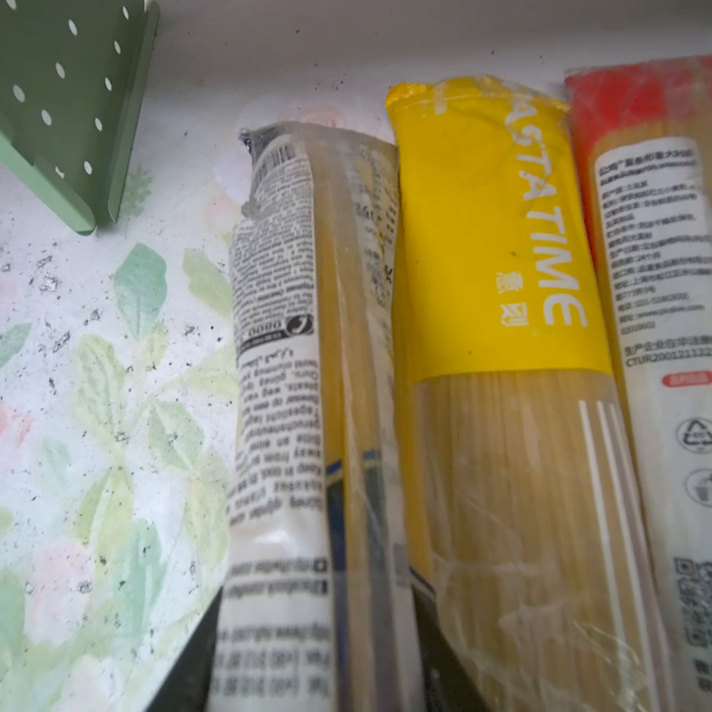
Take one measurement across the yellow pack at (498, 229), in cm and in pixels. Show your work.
Actual size ≈ 6.9 cm
Edges: (413, 242), (582, 218)
Size in pixels = √((582 − 413)² + (242 − 218)²) = 171 px
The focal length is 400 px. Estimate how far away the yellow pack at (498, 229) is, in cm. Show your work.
Depth = focal length × actual size ÷ size in pixels = 400 × 6.9 ÷ 171 = 16.1 cm
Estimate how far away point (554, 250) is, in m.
0.153
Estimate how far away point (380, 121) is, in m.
0.224
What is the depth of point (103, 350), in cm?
20.6
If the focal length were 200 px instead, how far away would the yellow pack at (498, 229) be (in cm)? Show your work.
Depth = focal length × actual size ÷ size in pixels = 200 × 6.9 ÷ 171 = 8.1 cm
